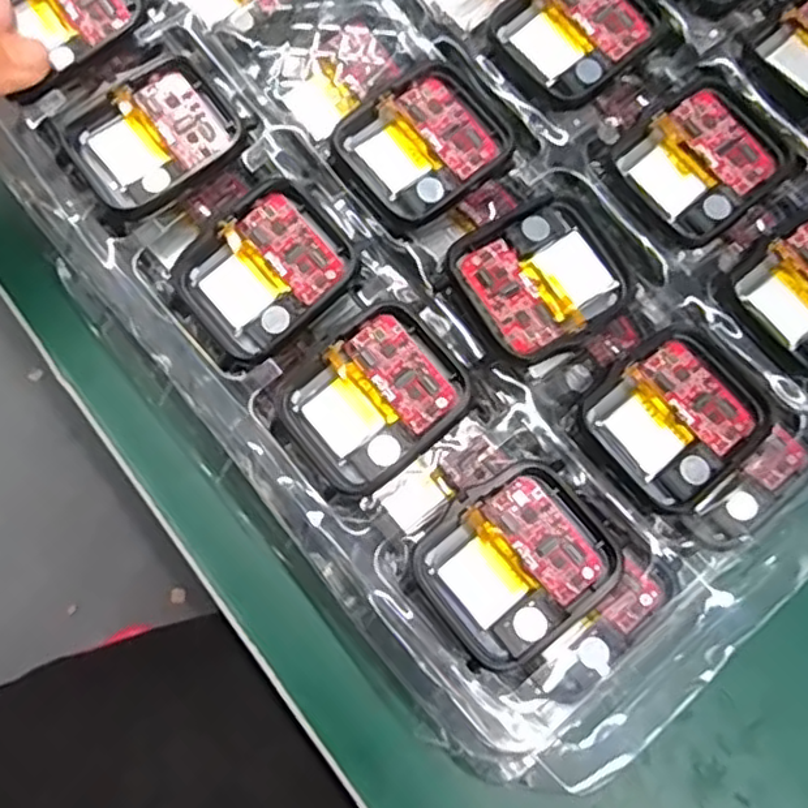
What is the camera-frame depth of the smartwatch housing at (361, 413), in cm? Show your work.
Edge pixels: (300, 454), (439, 344)
True size across the view ~ 4.4 cm
Apparent size = sqrt((439 - 300)**2 + (454 - 344)**2) = 177 px
Focal length ~ 780 px
Depth = focal length * true size / apparent size = 780 * 4.4 / 177 = 19.4 cm
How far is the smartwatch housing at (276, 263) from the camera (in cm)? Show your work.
Edge pixels: (199, 343), (333, 226)
True size across the view ~ 4.6 cm
Apparent size = sqrt((333 - 199)**2 + (343 - 226)**2) = 178 px
Depth = focal length * true size / apparent size = 780 * 4.6 / 178 = 20.2 cm
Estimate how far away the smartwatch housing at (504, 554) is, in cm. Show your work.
Edge pixels: (444, 622), (585, 505)
True size across the view ~ 4.3 cm
Apparent size = sqrt((585 - 444)**2 + (622 - 505)**2) = 183 px
Depth = focal length * true size / apparent size = 780 * 4.3 / 183 = 18.3 cm
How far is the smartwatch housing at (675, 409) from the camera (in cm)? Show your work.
Edge pixels: (729, 361), (615, 477)
True size across the view ~ 4.1 cm
Apparent size = sqrt((729 - 615)**2 + (477 - 361)**2) = 163 px
Depth = focal length * true size / apparent size = 780 * 4.1 / 163 = 19.6 cm
